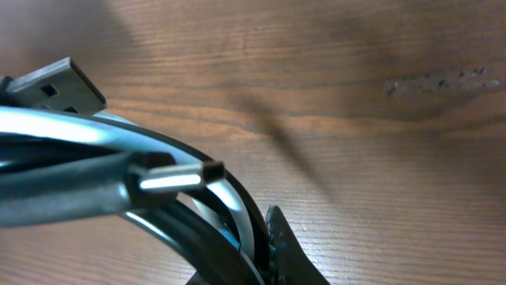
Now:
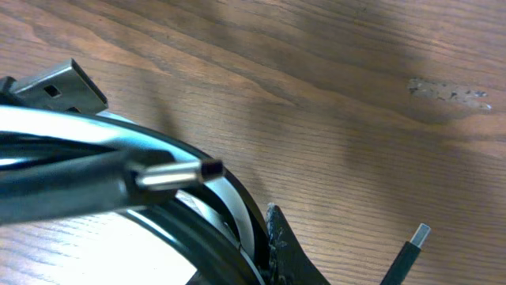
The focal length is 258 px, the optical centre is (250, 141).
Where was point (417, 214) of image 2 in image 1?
[429, 219]
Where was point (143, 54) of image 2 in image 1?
[156, 128]
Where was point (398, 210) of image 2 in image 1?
[404, 217]
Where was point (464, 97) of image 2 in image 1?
[457, 81]
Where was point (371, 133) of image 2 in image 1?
[354, 145]
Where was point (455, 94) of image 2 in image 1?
[444, 81]
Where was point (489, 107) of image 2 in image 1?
[496, 82]
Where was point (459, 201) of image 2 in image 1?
[484, 197]
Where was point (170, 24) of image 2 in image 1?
[169, 101]
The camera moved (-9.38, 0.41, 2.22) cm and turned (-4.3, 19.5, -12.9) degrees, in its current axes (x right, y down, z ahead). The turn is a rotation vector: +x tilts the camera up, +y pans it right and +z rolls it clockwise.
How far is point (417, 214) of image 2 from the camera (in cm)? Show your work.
In image 1: (429, 219)
Lens distortion: small
Corrected for the turn = (429, 219) rotated by (4.3, -19.5, 12.9) degrees = (303, 212)
Parallax in x = 303 − 417 = -114 px
Pixels from centre = 303 − 250 = 53 px
Depth = (focal length × move right − pixels from centre × move ahead) / parallax = (258 × (-9.38) − 53 × 2.22) / (-114) = (-2420.04 − 117.66) / (-114) = -2537.7 / (-114) = 22.3 cm
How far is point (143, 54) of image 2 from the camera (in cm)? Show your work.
In image 1: (156, 128)
Lens distortion: small
Corrected for the turn = (156, 128) rotated by (4.3, -19.5, 12.9) degrees = (46, 67)
Parallax in x = 46 − 143 = -97 px
Pixels from centre = 46 − 250 = -204 px
Depth = (focal length × move right − pixels from centre × move ahead) / parallax = (258 × (-9.38) − (-204) × 2.22) / (-97) = (-2420.04 − (-452.88)) / (-97) = -1967.16 / (-97) = 20.3 cm
